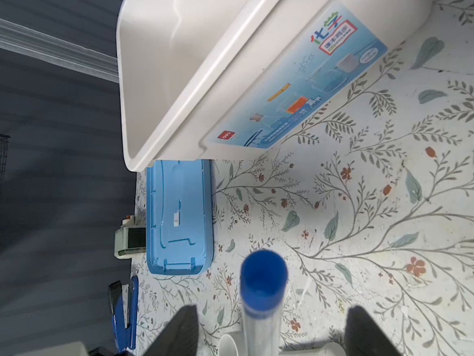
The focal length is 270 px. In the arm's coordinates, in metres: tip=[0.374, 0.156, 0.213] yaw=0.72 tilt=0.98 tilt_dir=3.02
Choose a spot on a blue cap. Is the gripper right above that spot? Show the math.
Blue cap: pixel (262, 278)
Spot straight below the gripper: (268, 321)
Gap right in the picture ≈ 0.006 m (measured in the arm's xy plane; from this camera angle, the point appears left of the landing spot)
Gap up in the picture ≈ 0.015 m
Picture right, in the arm's axes = (cos(yaw), sin(yaw)) = (cos(0.72), sin(0.72)) = (0.752, 0.659)
Picture up, in the arm's axes = (-sin(yaw), cos(yaw)) = (-0.659, 0.752)
Move = gap right × picture right + gap up × picture up = 0.006 × (0.752, 0.659) + 0.015 × (-0.659, 0.752) = (-0.005, 0.015) m
New position = tip + move = (0.374, 0.156) + (-0.005, 0.015) = (0.369, 0.171) m
Distance to move = √((-0.005)² + 0.015²) = 0.016 m
Lined up (within 0.02 m)? 0.016 < 0.02, so yes
